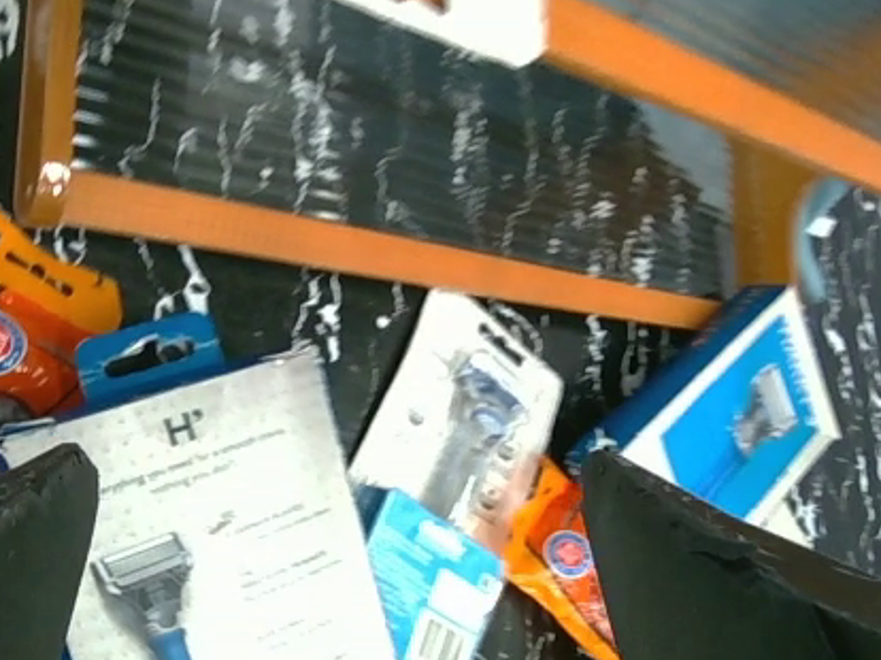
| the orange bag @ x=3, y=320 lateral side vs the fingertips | Left. |
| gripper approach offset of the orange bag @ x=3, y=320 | 11 cm. |
